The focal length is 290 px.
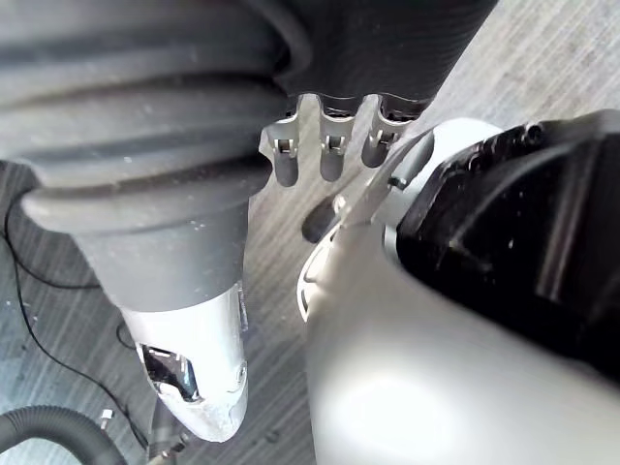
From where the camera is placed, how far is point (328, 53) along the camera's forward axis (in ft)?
0.204

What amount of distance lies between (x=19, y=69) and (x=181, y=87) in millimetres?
16

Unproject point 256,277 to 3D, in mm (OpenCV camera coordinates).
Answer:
(-104, 77, 680)

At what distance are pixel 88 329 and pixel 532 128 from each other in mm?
994

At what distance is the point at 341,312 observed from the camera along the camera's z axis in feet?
0.416

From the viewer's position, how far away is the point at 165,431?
0.467 meters

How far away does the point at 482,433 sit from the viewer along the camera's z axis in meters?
0.064

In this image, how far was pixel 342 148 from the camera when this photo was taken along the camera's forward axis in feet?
0.566

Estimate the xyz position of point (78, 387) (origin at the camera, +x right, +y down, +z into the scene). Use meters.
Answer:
(-0.652, 0.419, 0.860)

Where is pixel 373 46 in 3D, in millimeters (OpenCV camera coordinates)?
(15, -42, 62)

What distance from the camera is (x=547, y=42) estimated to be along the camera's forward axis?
0.469m

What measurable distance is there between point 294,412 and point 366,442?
797 mm

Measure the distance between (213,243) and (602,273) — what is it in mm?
136

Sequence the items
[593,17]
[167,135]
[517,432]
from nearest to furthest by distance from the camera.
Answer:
[167,135]
[517,432]
[593,17]

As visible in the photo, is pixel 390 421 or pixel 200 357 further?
pixel 200 357

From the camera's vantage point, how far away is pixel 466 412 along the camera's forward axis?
69mm

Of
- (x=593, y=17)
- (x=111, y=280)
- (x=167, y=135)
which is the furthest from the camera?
(x=593, y=17)

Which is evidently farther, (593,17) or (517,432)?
(593,17)

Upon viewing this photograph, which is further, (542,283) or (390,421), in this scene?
(542,283)

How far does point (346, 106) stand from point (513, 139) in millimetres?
122

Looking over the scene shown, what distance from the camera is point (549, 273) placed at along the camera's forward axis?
0.393ft

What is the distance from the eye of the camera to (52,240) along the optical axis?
28.60 inches

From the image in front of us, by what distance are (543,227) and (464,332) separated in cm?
7.8
